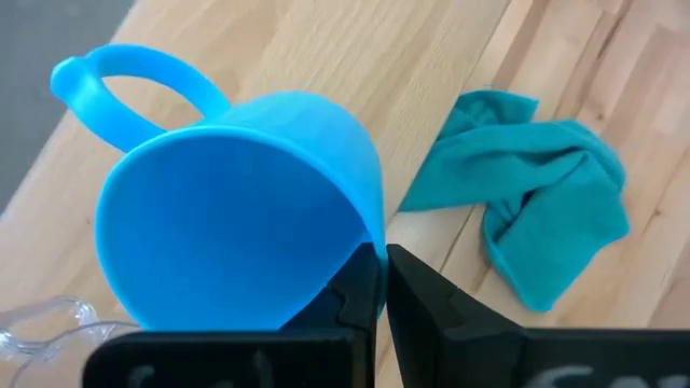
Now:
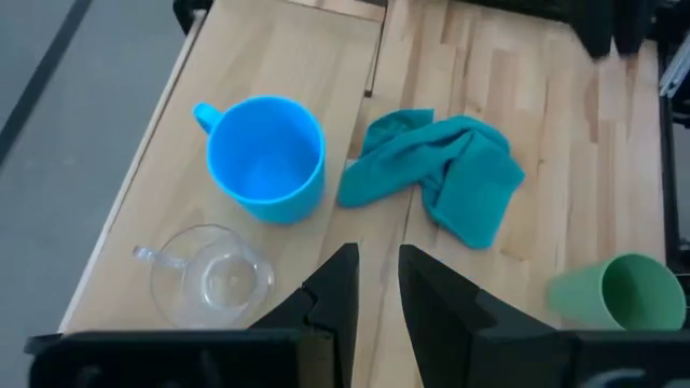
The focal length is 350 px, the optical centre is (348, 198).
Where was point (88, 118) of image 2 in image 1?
out of view
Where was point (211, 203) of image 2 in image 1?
hidden
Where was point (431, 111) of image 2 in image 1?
[534, 103]
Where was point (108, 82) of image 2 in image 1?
out of view
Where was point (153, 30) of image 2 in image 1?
out of view
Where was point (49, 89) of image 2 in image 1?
out of view
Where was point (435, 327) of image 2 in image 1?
on the gripper
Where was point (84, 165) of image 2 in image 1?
[86, 22]
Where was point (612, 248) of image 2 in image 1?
out of view
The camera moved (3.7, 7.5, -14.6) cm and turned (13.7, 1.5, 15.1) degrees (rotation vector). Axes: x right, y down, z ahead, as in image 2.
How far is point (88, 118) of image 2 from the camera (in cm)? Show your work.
Same point in image 1: out of view, so can't triangulate
Depth ≈ 144.3 cm
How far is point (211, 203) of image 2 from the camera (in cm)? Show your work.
Same point in image 1: hidden, so can't triangulate
Depth ≈ 36.8 cm
